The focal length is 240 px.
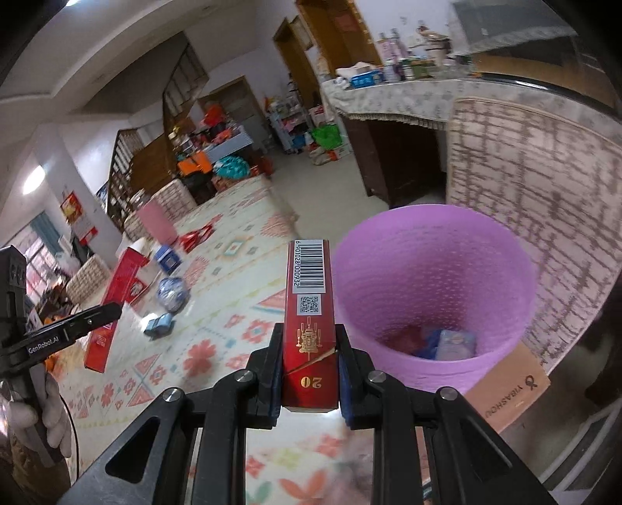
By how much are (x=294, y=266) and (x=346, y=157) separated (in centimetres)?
301.6

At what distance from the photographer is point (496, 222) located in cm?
20.0

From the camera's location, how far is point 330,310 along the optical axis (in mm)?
104

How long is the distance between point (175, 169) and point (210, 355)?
2.939 meters

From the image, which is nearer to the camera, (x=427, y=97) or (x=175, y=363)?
(x=175, y=363)

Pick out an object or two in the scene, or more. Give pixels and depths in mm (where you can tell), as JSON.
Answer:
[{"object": "cardboard box", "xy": [513, 385]}, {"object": "dark red cigarette pack", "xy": [310, 311], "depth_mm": 104}, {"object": "purple waste bin", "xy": [435, 272]}]

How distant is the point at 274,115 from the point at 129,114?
11.388ft

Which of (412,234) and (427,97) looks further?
(427,97)

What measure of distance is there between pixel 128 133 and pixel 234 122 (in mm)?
3046

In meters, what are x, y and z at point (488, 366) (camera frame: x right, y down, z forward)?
(0.130, 0.070, 0.124)

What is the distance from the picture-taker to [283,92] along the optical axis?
3.717m

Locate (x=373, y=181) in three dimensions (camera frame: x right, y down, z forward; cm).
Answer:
(48.6, -63.3, 162.0)

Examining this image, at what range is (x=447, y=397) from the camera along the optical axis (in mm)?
61

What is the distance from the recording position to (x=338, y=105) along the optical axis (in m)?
1.317

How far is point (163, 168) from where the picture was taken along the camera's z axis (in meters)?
3.136

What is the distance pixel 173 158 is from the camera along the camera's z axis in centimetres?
245.7

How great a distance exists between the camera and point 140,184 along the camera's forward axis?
10.707 ft

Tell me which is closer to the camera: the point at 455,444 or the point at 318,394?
the point at 455,444
